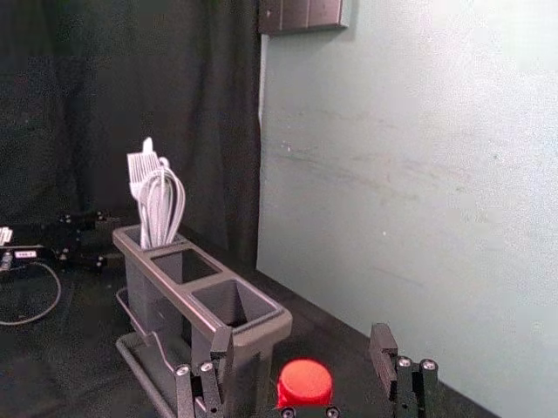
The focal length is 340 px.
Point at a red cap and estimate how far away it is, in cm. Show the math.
Position in the image: (303, 382)
Edges: (277, 383), (333, 383)
Span in the image = 333 - 277 = 56 px
True span ≈ 3.1 cm
Depth = focal length * true span / span in the image = 340 * 3.1 / 56 = 18.8 cm
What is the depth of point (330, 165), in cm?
85.1
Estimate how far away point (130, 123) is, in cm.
87.4
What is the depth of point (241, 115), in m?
0.970
